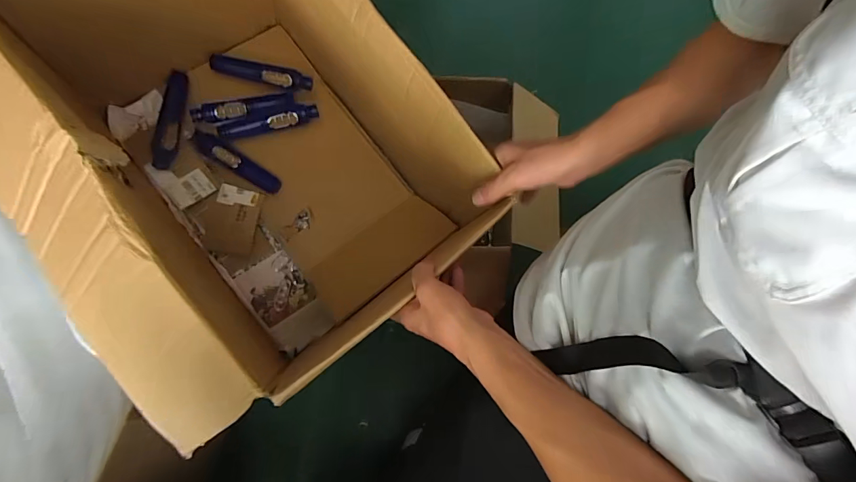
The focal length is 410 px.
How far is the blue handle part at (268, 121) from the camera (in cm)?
74.2
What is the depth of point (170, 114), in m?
0.700
